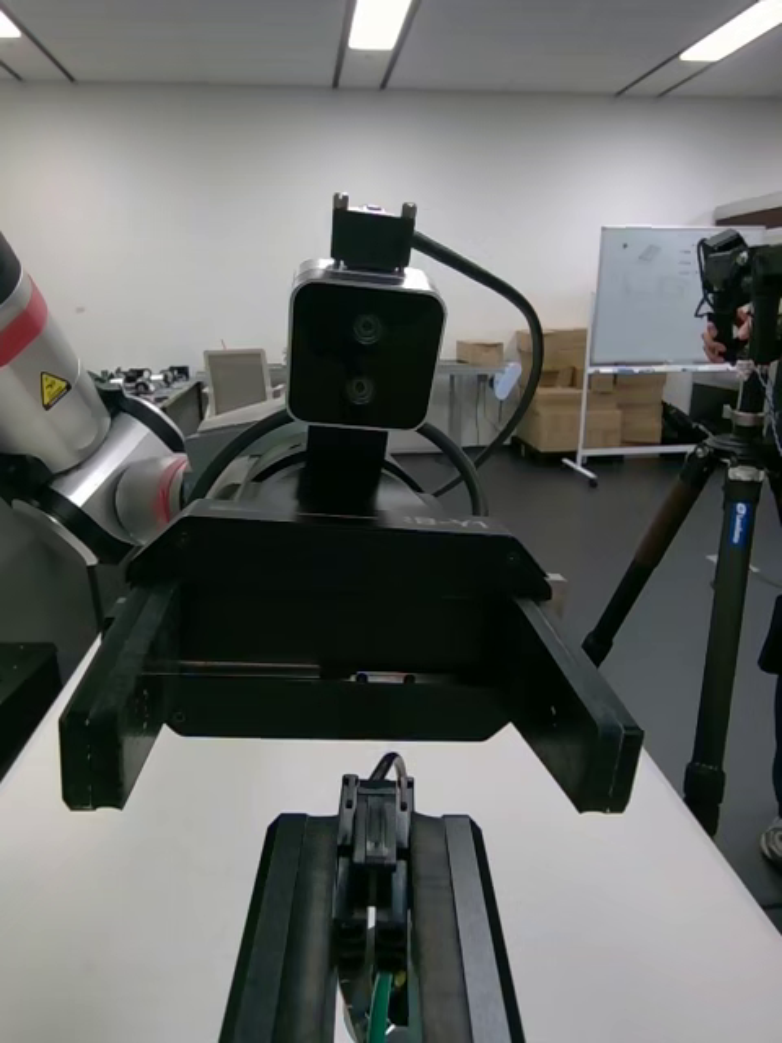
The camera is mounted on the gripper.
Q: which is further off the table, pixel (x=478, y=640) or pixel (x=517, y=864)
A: pixel (x=478, y=640)
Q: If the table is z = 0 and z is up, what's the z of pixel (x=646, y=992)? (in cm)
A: 0.0
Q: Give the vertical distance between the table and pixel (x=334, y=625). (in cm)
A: 39.0
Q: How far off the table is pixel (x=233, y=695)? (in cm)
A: 37.2
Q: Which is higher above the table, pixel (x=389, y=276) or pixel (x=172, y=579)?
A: pixel (x=389, y=276)
